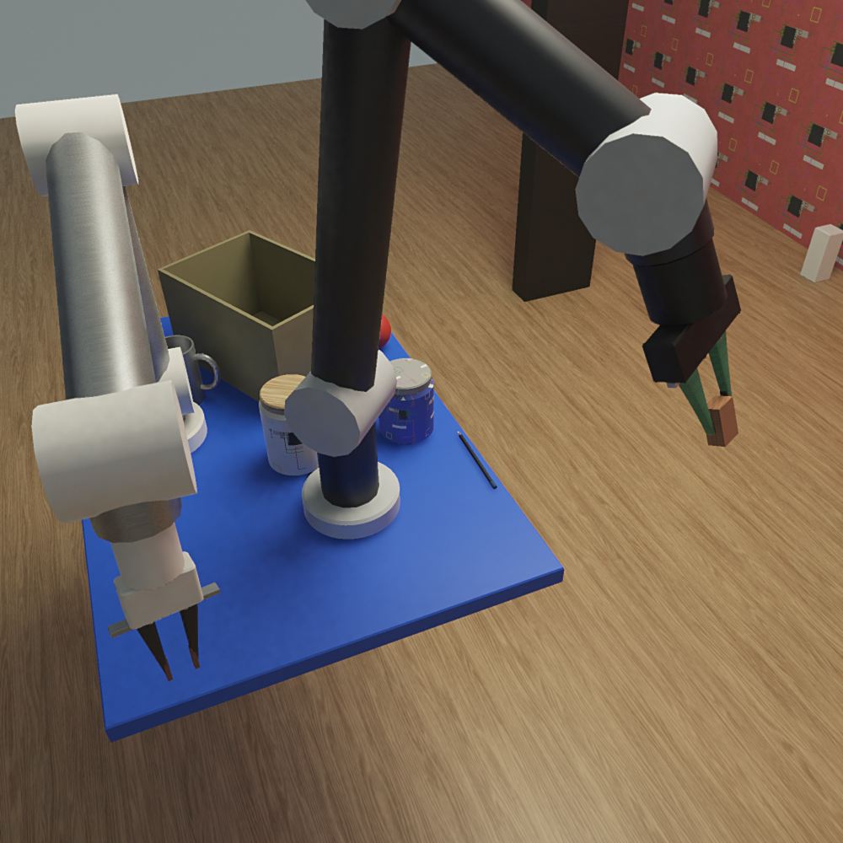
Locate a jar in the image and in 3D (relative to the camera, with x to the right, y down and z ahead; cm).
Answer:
[410,404], at (-1.7, -2.6, 117.8)

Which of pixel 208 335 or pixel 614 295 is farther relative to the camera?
pixel 614 295

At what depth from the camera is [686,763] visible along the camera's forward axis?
157.3 cm

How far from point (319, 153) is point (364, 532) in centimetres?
50.8

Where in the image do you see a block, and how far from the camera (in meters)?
(722,421), 0.804 meters

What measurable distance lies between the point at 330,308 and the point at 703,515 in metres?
1.550

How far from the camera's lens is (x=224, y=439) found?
49.18 inches

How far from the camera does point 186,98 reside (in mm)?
5089

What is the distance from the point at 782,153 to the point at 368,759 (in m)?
3.023

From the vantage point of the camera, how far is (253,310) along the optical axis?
1537mm

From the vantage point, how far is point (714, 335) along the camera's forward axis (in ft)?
2.505

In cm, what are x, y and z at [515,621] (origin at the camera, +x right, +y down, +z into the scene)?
(22.1, 47.1, 184.7)

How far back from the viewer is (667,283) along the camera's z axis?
28.05 inches

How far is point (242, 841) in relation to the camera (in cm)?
146.5

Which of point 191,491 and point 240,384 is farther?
point 240,384

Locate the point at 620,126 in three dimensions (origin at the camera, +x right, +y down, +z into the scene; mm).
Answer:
(165, -245, 653)

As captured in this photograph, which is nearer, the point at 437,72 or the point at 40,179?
the point at 40,179

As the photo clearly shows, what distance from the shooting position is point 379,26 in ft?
2.230

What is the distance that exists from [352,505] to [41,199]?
348.2 centimetres
